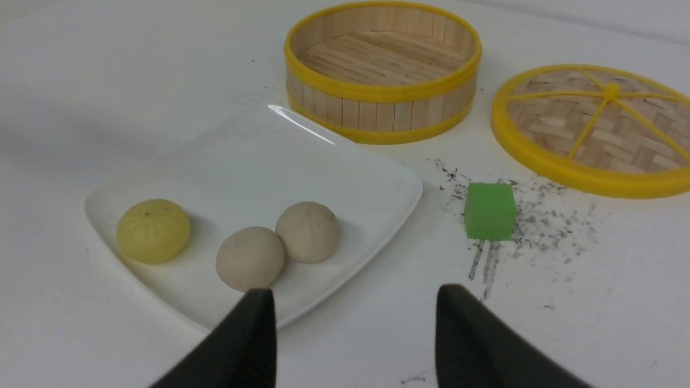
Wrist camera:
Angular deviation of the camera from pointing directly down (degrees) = 49
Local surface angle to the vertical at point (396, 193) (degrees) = 59
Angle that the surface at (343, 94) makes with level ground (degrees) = 83
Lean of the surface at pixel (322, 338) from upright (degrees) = 90
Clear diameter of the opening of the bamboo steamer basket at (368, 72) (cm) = 21.0
